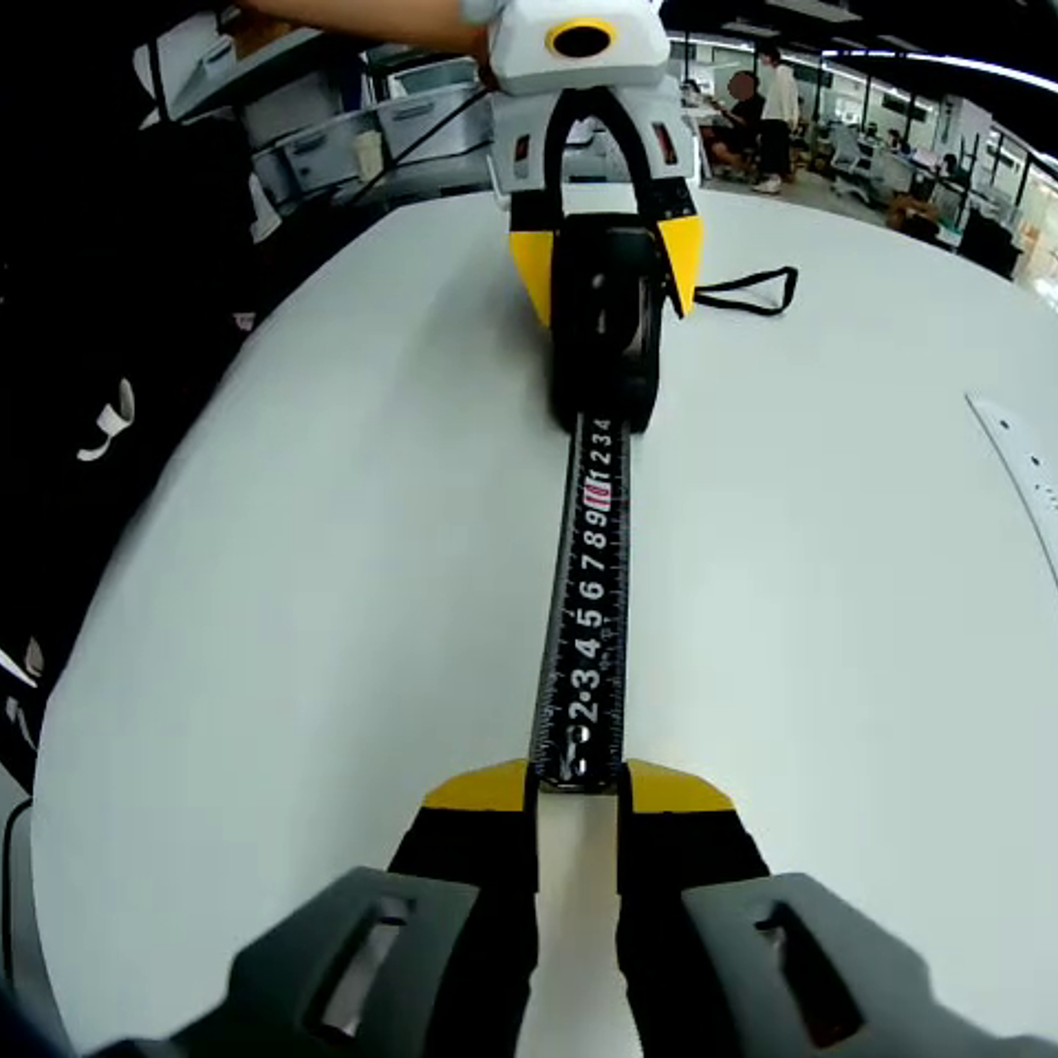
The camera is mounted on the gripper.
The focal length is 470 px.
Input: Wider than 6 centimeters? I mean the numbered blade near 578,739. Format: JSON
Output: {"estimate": false}
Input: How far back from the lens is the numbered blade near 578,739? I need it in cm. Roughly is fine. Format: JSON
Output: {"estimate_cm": 12}
